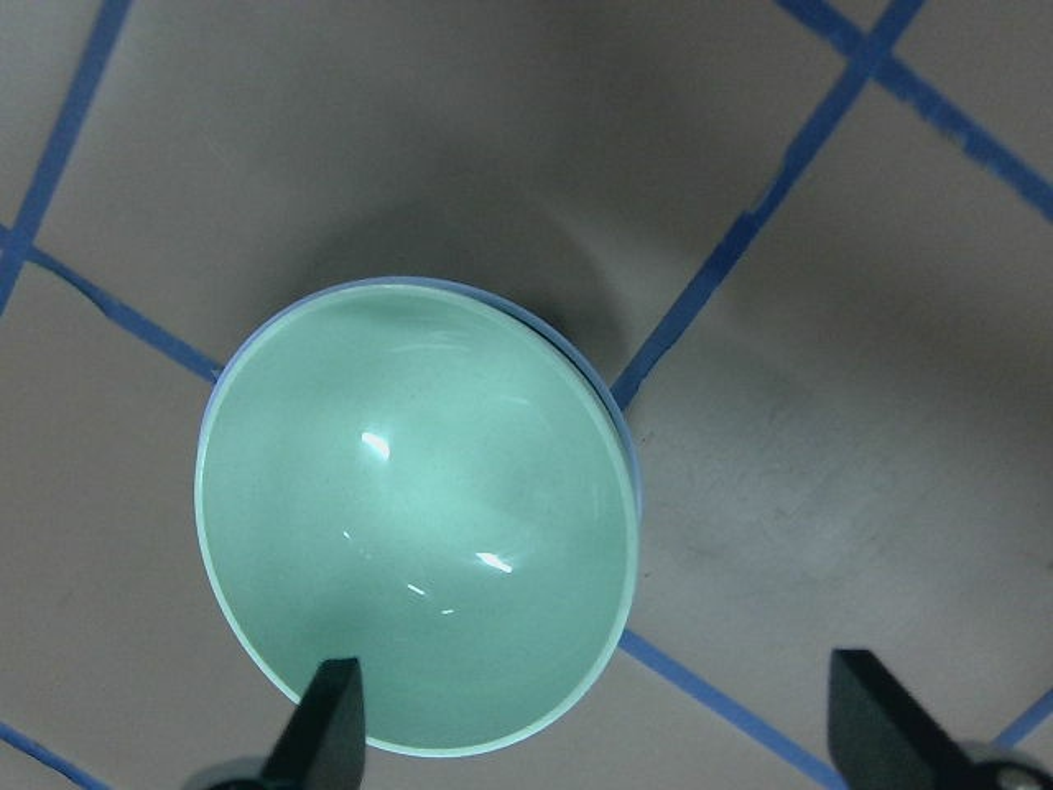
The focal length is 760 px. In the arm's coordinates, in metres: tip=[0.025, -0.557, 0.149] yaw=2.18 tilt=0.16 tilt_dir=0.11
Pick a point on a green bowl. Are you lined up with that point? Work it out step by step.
Green bowl: at (418, 478)
Going straight down, the gripper lands at: (591, 467)
Gap right in the image: about -0.072 m
Gap up in the image: about -0.013 m
Image right, in the arm's axes = (cos(yaw), sin(yaw)) = (cos(2.18), sin(2.18)) = (-0.572, 0.820)
Image up, in the arm's axes = (-sin(yaw), cos(yaw)) = (-0.820, -0.572)
Move = gap right * image right + gap up * image up = -0.072 * (-0.572, 0.820) + (-0.013) * (-0.820, -0.572) = (0.052, -0.052) m
New position = tip + move = (0.025, -0.557) + (0.052, -0.052) = (0.077, -0.609) m
Length of the move = sqrt(0.052^2 + (-0.052)^2) = 0.074 m
Lined up (within 0.02 m)? 0.074 >= 0.02, so no
